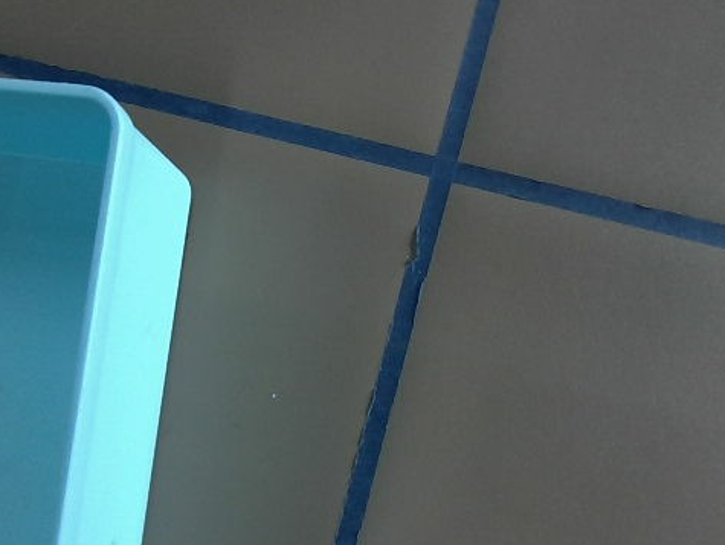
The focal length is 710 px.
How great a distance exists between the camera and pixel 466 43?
327mm

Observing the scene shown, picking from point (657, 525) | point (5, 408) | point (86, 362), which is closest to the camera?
point (86, 362)

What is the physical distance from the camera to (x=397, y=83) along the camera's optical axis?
12.96 inches

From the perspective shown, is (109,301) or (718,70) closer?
(109,301)

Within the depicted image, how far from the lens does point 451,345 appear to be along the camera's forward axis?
322 millimetres

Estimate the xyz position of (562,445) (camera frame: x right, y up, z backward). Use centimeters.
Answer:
(8.8, -7.6, -31.6)

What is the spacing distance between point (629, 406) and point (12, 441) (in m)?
0.284

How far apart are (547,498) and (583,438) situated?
0.101 ft

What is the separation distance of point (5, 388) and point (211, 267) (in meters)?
0.115

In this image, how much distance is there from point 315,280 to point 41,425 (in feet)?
0.481

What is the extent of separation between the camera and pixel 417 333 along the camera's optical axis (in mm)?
323

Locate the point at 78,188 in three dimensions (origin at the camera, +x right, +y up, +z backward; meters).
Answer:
(-0.137, 0.040, -0.336)

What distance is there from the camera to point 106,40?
342 mm

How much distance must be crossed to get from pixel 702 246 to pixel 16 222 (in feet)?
1.047

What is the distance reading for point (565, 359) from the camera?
0.317 m

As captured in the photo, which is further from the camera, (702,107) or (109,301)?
(702,107)

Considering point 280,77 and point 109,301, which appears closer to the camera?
point 109,301

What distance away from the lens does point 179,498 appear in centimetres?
32.8

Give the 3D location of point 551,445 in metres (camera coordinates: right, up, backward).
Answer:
(0.084, -0.076, -0.316)

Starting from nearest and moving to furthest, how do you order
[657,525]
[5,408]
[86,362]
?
[86,362], [657,525], [5,408]

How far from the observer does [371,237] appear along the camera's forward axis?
0.327 metres

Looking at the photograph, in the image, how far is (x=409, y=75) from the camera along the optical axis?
329 millimetres

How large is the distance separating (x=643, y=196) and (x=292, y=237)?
160mm
